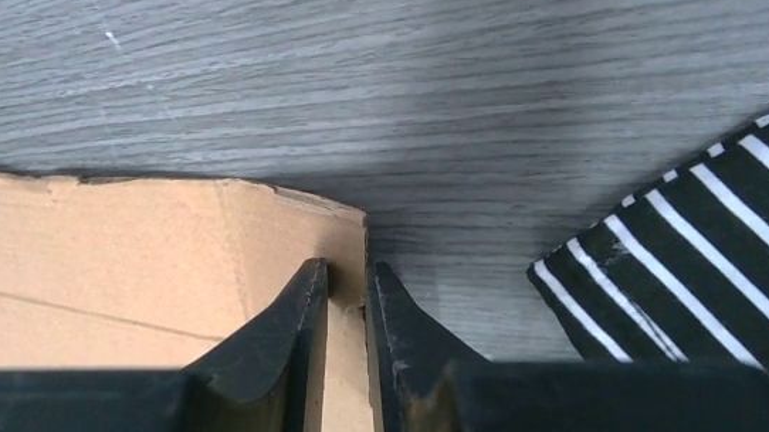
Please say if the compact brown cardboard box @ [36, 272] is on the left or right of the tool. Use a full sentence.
Measured against the claw, the compact brown cardboard box @ [36, 272] lies left.
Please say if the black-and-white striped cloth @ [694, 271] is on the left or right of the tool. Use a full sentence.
Measured against the claw, the black-and-white striped cloth @ [694, 271] lies right.
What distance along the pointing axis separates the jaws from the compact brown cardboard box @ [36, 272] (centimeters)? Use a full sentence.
To be level with the compact brown cardboard box @ [36, 272], the gripper must still advance 4.1 cm.
